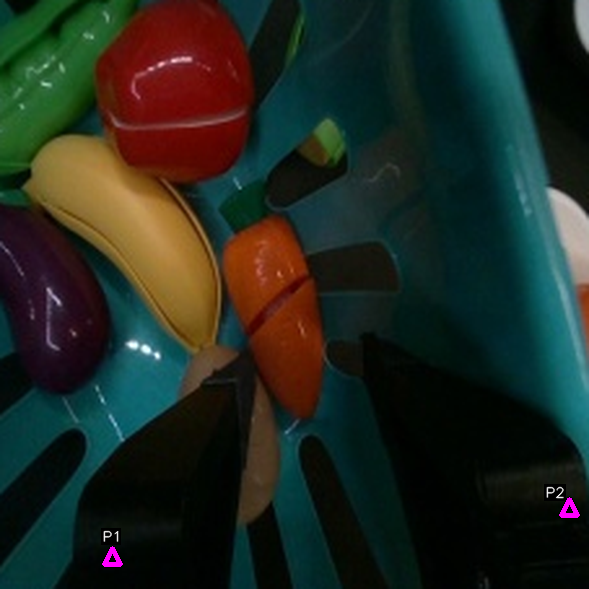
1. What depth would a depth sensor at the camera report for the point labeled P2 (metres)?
0.071 metres.
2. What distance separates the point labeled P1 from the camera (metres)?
0.070 metres.
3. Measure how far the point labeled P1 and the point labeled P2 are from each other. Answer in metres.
0.081 metres.
